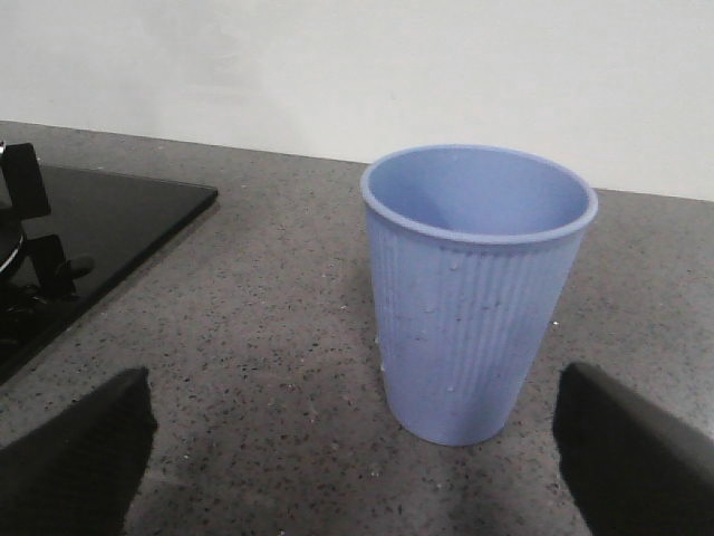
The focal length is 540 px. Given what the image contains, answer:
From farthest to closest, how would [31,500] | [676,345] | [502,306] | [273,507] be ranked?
1. [676,345]
2. [273,507]
3. [502,306]
4. [31,500]

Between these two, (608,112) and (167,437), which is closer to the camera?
(167,437)

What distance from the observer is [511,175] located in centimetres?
22.5

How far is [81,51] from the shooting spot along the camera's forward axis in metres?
0.51

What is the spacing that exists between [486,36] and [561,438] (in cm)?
37.6

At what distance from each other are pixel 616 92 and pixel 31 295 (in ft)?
1.38

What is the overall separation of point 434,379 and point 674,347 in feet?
0.52

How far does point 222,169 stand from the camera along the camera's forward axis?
48.2cm

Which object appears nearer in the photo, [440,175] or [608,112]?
[440,175]

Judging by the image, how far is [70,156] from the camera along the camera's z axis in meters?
0.50

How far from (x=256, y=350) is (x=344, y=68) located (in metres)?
0.28

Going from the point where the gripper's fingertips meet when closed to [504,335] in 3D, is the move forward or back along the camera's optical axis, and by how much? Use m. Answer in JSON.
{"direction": "forward", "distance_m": 0.071}

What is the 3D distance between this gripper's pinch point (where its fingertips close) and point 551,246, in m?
0.08

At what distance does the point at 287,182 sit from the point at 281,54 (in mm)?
112

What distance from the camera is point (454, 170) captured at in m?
0.23

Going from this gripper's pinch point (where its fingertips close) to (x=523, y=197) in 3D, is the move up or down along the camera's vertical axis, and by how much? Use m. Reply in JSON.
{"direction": "up", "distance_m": 0.056}

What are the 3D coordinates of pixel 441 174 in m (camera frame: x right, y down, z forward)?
(0.034, -0.035, 0.233)

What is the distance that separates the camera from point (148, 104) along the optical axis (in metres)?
0.53

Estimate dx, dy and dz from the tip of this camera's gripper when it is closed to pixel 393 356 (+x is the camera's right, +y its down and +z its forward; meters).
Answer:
(0.012, 0.008, 0.097)

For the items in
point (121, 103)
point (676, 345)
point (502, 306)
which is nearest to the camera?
point (502, 306)

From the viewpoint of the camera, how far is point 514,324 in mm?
186

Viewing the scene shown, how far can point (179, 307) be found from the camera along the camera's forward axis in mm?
311

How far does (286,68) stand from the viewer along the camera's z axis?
0.47m

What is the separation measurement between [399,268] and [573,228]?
56 millimetres

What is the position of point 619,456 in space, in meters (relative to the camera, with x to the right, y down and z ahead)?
(0.043, 0.034, 0.093)

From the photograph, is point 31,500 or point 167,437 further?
point 167,437

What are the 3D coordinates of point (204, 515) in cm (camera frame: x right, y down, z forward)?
(-5.8, 9.5, 20.3)
